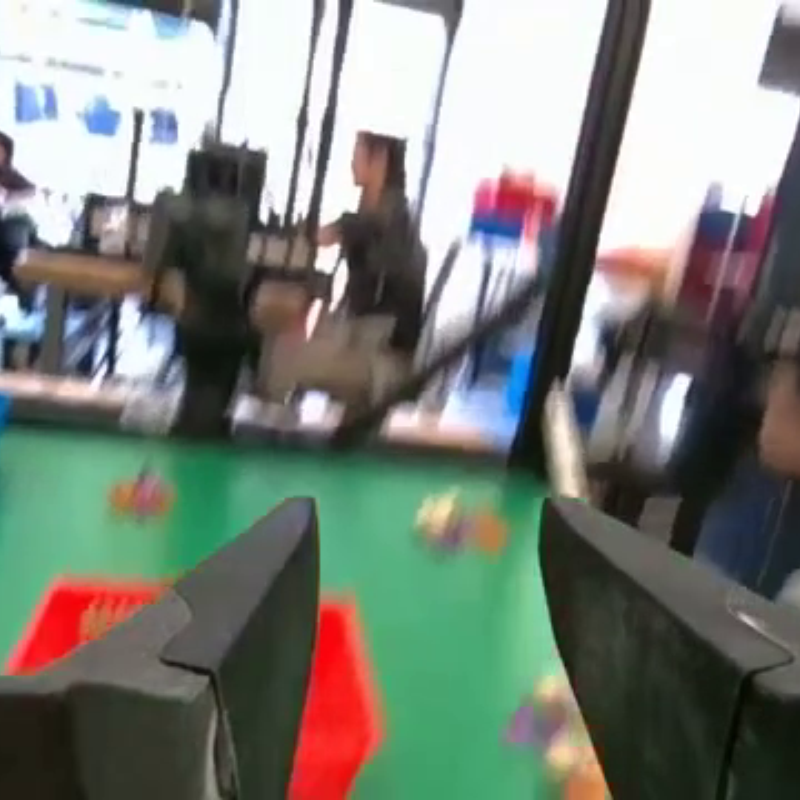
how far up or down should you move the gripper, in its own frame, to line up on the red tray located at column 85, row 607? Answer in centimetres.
down 16.7 centimetres
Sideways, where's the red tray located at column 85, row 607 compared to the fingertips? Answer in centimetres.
left 15.3 centimetres
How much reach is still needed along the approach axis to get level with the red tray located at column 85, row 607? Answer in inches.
8.4 inches
